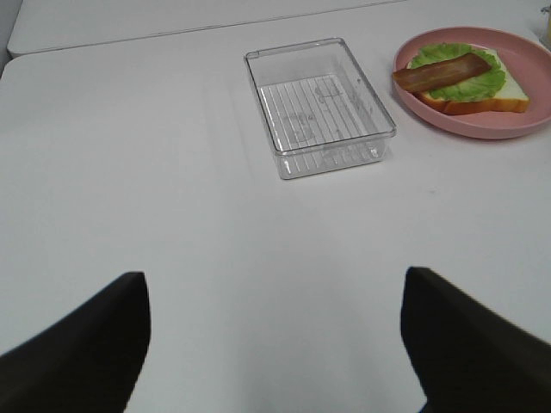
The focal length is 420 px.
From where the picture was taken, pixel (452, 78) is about 527 millimeters away.
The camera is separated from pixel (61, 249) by 420 millimeters.
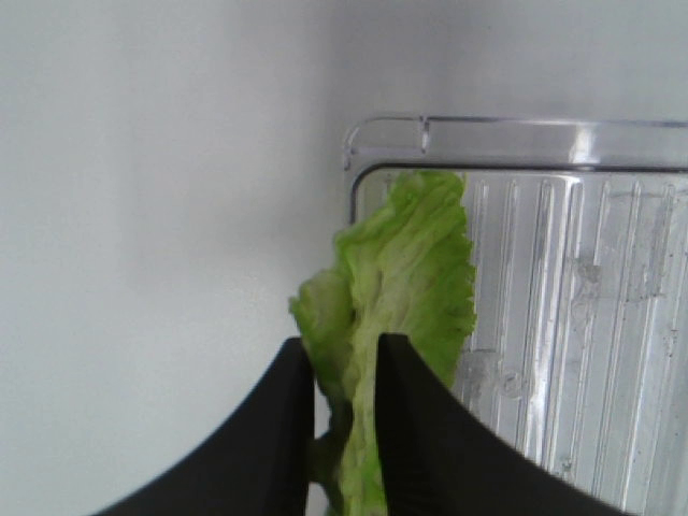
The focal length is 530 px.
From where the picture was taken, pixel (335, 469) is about 110 millimeters away.
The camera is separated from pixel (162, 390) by 193 millimeters.
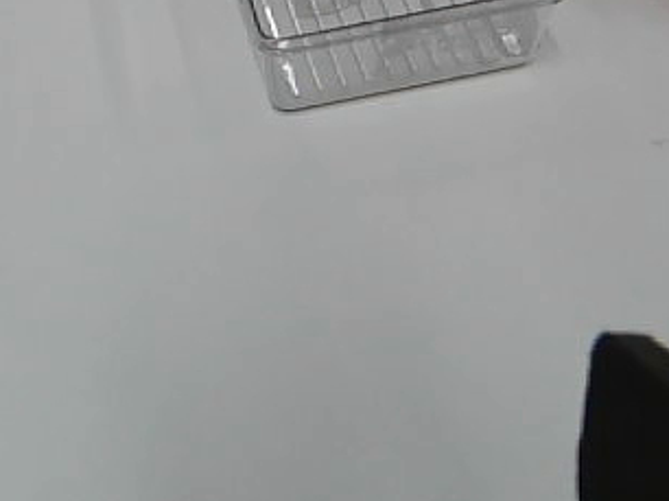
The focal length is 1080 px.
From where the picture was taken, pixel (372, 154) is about 456 millimeters away.
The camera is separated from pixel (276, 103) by 469 millimeters.
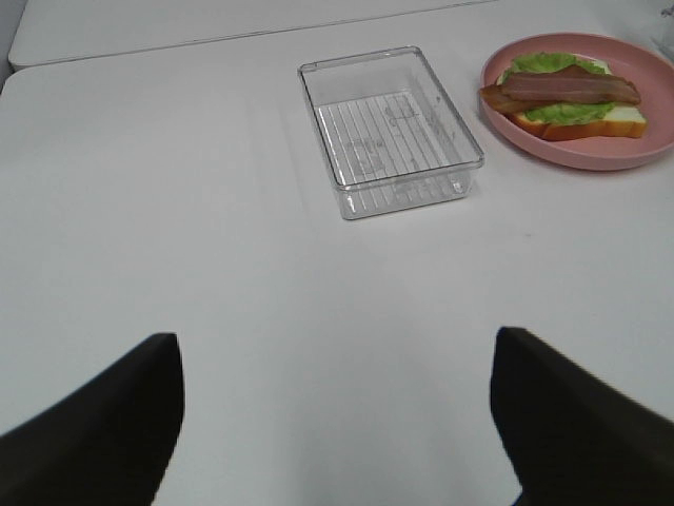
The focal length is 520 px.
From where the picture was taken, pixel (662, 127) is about 527 millimeters away.
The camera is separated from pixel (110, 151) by 542 millimeters.
